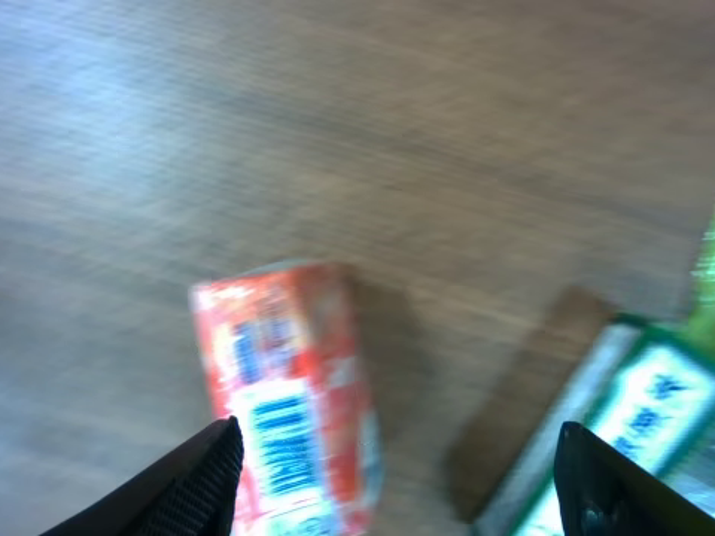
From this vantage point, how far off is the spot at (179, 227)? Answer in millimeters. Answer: Roughly 167 mm.
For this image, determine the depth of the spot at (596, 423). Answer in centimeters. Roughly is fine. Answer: The depth is 14 cm.
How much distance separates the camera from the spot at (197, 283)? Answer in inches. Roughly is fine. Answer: Estimated at 7 in.
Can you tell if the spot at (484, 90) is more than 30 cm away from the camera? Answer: No.
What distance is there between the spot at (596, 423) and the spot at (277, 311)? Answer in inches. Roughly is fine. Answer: The distance is about 4 in.
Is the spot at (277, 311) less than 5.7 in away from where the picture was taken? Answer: Yes.
